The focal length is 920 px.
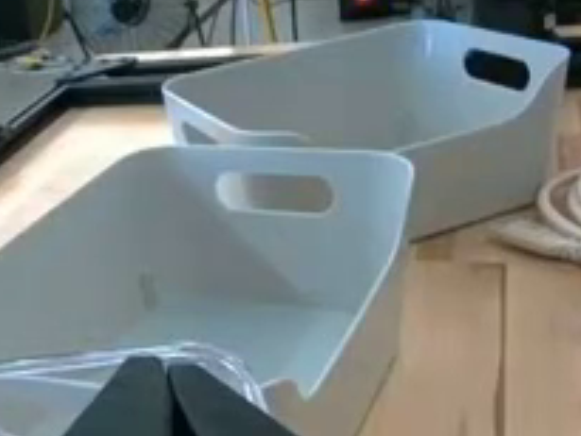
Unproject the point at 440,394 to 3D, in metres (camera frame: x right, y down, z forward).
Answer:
(0.055, 0.069, 0.375)

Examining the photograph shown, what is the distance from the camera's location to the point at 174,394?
3.73 inches

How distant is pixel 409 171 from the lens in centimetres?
39.6

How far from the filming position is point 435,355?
1.312ft

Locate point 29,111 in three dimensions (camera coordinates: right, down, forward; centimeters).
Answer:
(-21.2, -8.7, 72.5)

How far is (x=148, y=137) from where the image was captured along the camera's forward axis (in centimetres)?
67.5

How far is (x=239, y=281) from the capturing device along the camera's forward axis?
1.455 ft

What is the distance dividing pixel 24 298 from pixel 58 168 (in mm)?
295

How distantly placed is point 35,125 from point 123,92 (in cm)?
8.4

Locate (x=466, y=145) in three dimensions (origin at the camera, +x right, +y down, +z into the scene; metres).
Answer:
(0.081, -0.035, 0.477)

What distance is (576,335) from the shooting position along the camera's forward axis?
40.8 cm

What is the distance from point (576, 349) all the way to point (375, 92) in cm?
25.3

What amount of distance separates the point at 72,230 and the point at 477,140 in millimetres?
207

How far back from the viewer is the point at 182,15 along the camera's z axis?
3268 mm

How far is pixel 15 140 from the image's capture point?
0.699 metres

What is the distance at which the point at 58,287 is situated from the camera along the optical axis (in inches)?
14.84
